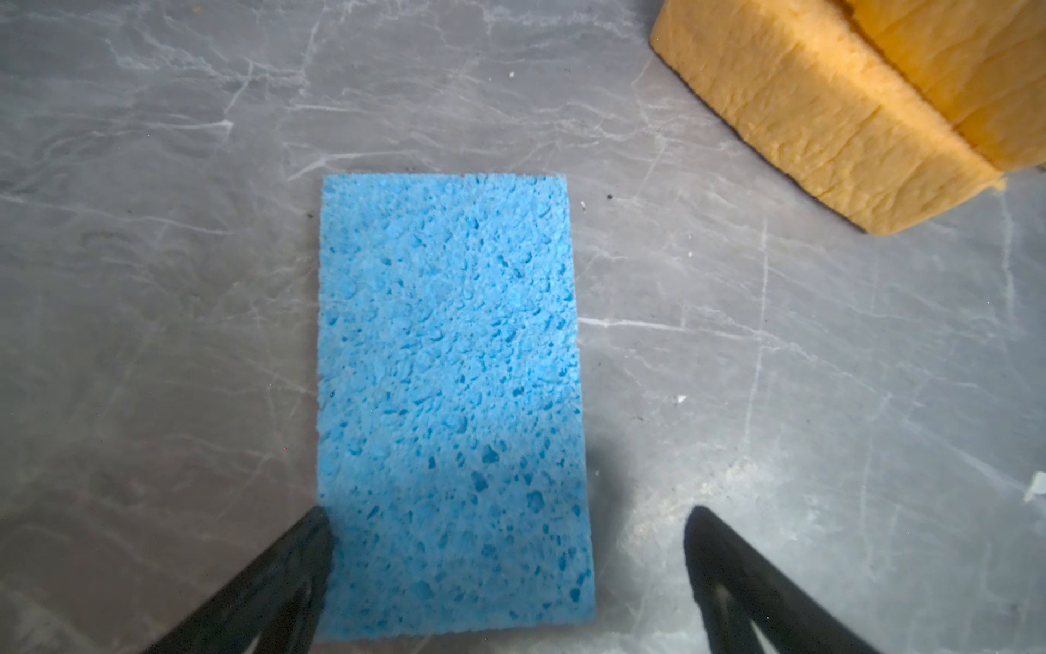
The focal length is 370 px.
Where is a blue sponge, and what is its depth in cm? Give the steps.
Location: (452, 464)
Opposite edges: (319, 407), (581, 405)
Span in pixels = √((581 - 319)² + (407 - 405)²) = 262 px
True span ≈ 7.3 cm
Distance = focal length · true span / span in pixels = 370 · 7.3 / 262 = 10.3 cm
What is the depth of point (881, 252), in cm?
13.2
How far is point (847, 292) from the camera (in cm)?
13.0
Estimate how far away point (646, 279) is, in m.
0.126
